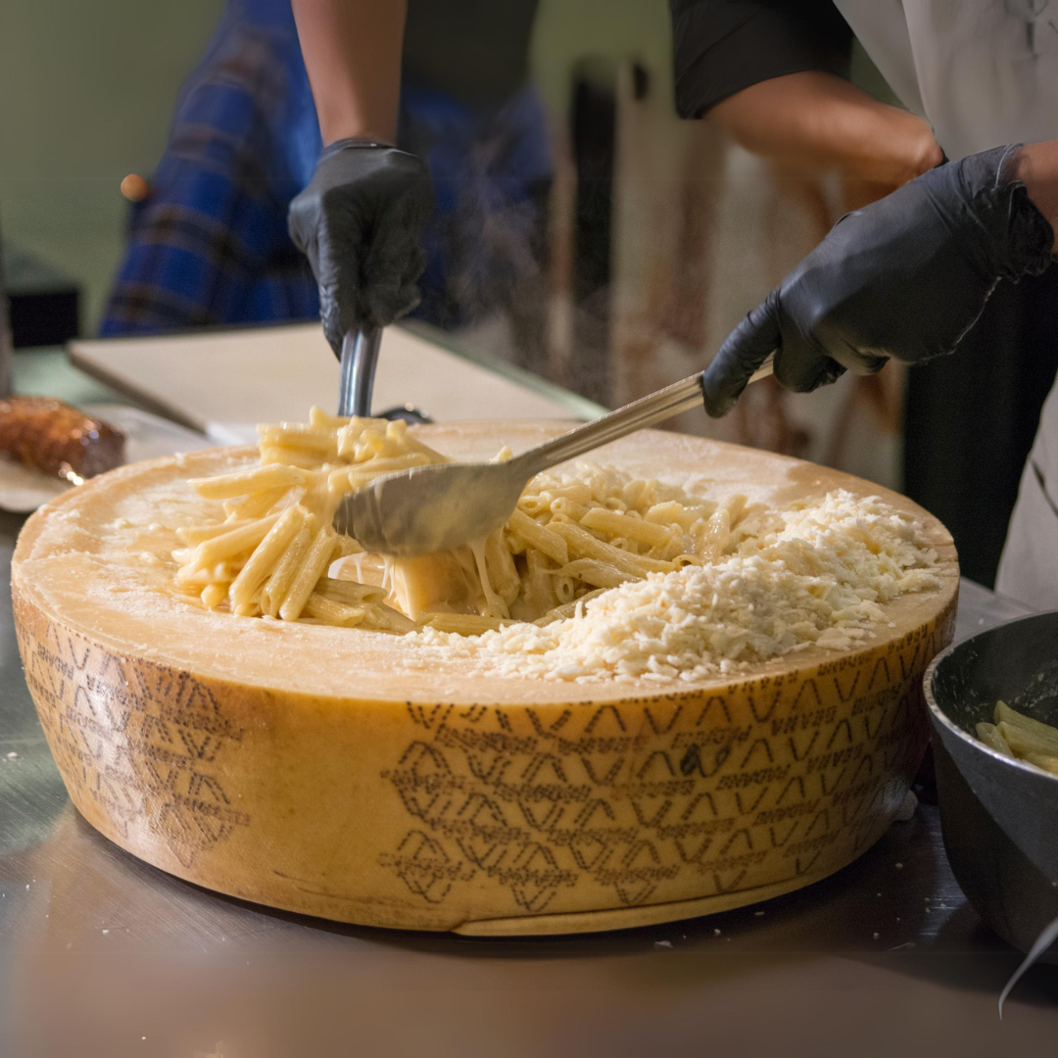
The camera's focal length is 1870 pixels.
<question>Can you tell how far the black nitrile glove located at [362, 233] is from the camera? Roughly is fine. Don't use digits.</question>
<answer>One hundred three centimetres</answer>
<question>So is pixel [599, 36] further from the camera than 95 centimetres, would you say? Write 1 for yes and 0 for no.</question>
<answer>1</answer>
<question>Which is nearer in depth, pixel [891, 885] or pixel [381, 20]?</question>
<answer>Pixel [891, 885]</answer>
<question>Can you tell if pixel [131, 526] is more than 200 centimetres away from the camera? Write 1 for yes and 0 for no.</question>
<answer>0</answer>
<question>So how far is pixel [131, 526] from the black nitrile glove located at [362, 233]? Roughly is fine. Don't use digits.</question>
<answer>Twenty-seven centimetres</answer>
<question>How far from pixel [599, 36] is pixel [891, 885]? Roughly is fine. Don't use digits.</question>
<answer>One hundred centimetres</answer>
